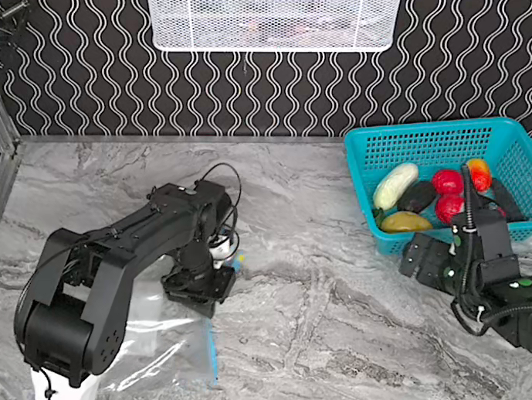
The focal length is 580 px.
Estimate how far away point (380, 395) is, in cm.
89.5
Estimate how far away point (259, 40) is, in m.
0.916
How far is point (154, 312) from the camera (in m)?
0.976
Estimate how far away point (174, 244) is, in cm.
71.6
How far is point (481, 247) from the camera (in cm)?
68.8
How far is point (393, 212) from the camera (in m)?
1.073
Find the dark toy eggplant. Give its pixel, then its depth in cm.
(416, 198), 108.2 cm
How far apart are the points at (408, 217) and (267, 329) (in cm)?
33.0
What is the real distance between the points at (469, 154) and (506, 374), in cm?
44.3
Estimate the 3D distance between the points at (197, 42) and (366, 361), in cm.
57.9
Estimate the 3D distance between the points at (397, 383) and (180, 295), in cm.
36.8
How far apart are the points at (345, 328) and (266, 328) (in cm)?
13.1
